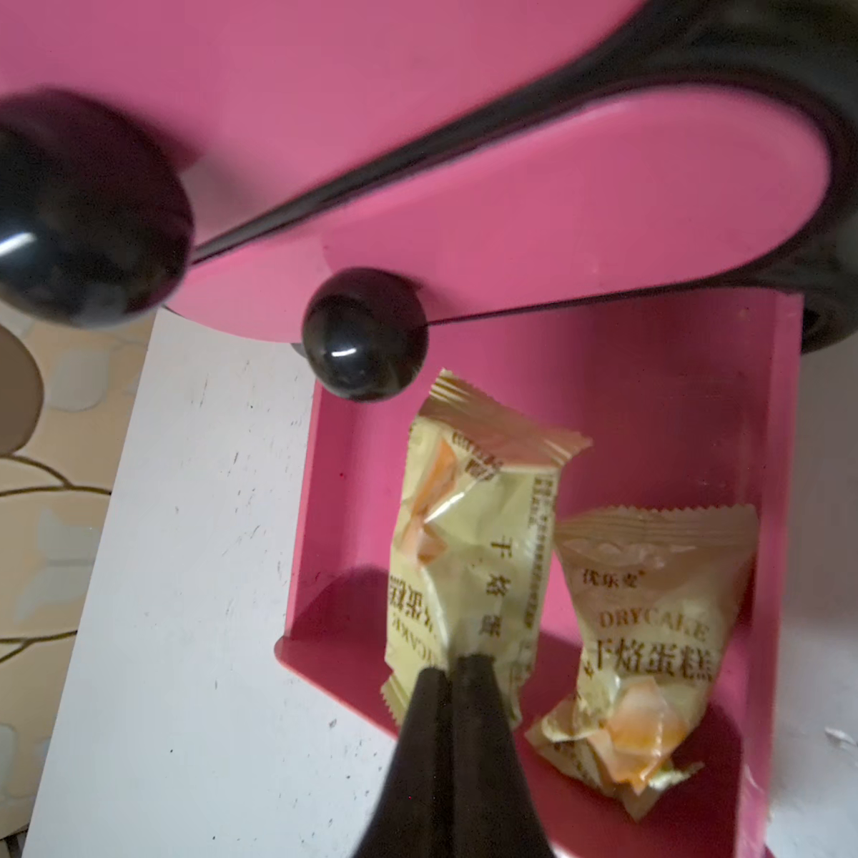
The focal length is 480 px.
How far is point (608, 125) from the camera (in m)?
0.059
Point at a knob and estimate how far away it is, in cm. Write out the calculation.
Position in the image: (61, 201)
Edges: (9, 303), (119, 114)
Apparent span = √((119 - 9)² + (303 - 114)²) = 219 px
Actual span ≈ 2.8 cm
Distance from the camera = focal length × actual span / apparent span = 480 × 2.8 / 219 = 6.1 cm
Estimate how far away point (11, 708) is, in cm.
46.2
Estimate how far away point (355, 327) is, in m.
0.095
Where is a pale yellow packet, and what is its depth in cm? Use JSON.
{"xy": [657, 570], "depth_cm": 12.5}
